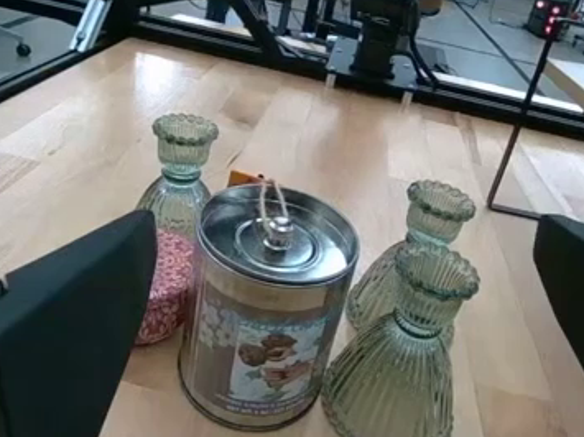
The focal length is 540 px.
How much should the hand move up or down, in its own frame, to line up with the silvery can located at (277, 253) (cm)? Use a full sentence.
In the gripper's frame, the vertical correction needed to align with the silvery can located at (277, 253) is 6.5cm down.

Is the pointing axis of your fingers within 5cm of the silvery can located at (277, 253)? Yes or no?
no

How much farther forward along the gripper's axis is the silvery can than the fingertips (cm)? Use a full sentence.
The fingertips would draw even with the silvery can after a forward move of 10.0cm.

